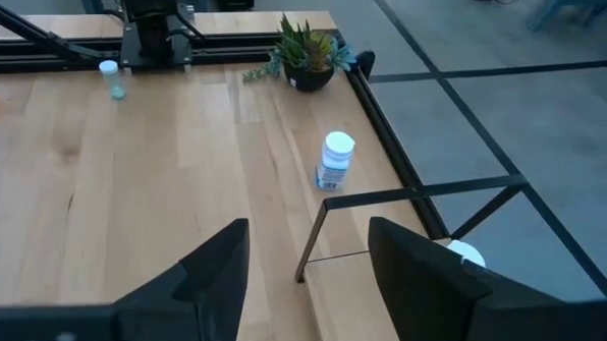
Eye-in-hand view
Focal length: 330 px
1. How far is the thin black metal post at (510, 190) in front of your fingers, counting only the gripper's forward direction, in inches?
8.0
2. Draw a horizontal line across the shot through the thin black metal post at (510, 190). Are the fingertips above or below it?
below
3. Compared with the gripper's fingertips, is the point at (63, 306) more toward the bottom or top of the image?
bottom
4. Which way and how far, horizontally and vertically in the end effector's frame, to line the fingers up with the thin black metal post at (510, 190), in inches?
right: 8.6 / down: 2.7
